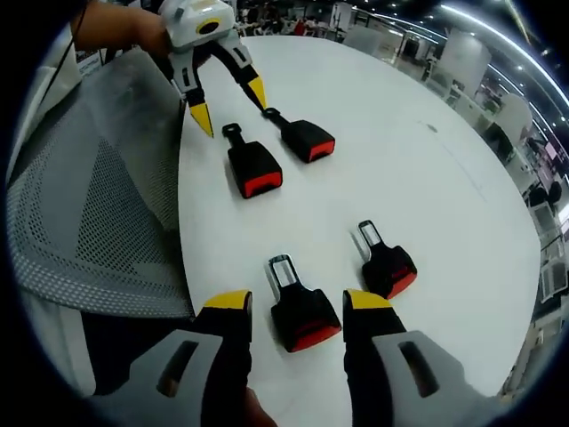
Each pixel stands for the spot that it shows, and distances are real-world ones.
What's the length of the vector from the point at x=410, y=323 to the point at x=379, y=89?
65.3 cm.

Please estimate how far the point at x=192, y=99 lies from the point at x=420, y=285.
35.4 cm.

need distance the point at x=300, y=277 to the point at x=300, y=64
69.0 cm.

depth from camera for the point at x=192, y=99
17.1 cm.

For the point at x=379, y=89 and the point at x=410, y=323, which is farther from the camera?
The point at x=379, y=89.

